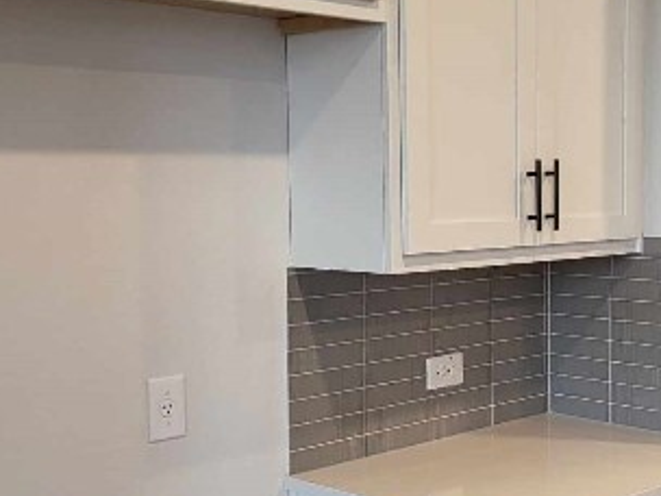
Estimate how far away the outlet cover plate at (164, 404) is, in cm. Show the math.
Edges: (166, 375), (167, 441)
Actual span ≈ 12.6 cm
Apparent span = sqrt((167 - 166)^2 + (441 - 375)^2) = 66 px
Focal length ≈ 1160 px
Distance = focal length * actual span / apparent span = 1160 * 12.6 / 66 = 221.5 cm
